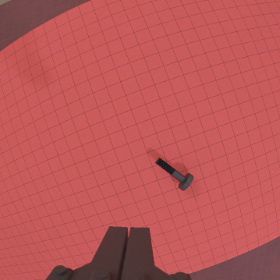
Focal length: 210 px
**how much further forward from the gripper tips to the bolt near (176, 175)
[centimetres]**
11

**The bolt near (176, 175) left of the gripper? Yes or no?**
no

